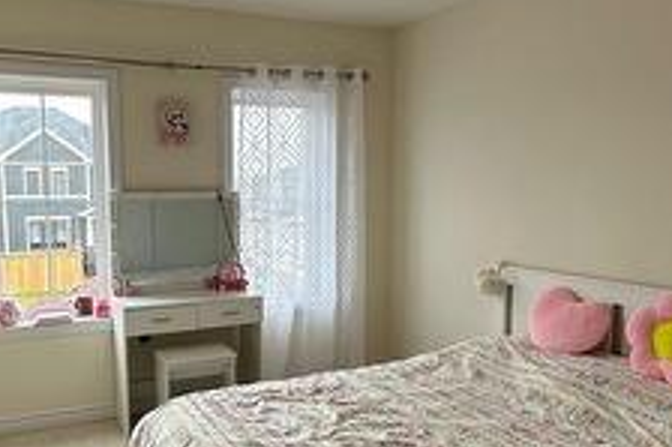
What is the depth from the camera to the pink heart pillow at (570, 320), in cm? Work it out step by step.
Edge pixels: (527, 321), (613, 321)
True size across the view: about 37.8 cm
Apparent size = 613 - 527 = 86 px
Focal length: about 630 px
Depth = focal length * true size / apparent size = 630 * 37.8 / 86 = 276.9 cm
